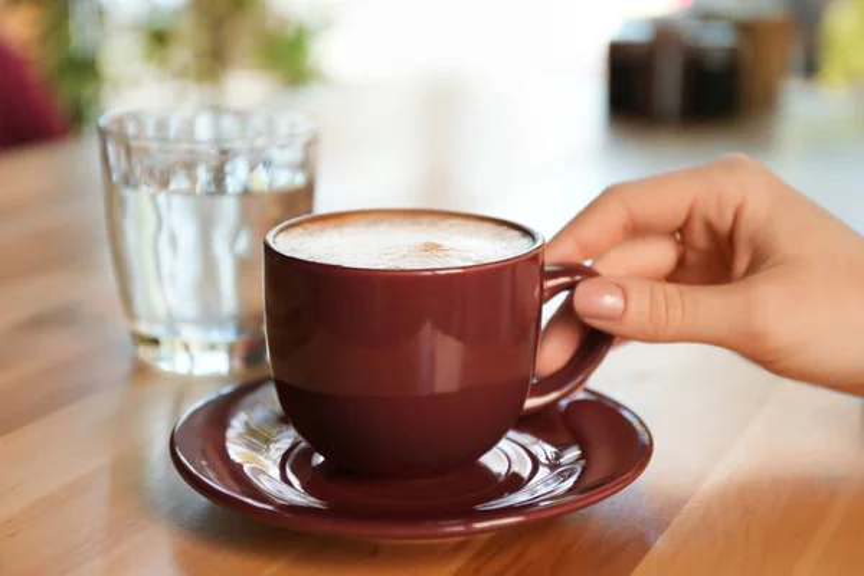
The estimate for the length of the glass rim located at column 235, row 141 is eight centimetres.
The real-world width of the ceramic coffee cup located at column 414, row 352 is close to eight centimetres.
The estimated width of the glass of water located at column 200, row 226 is seven centimetres.
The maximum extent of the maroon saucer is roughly fourteen centimetres.
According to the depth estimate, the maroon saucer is forty-nine centimetres from the camera.
